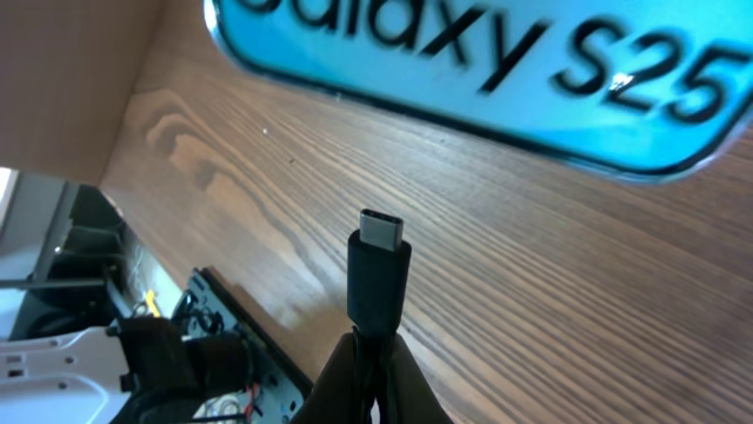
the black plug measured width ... 1.3 cm
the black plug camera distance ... 8.3 cm
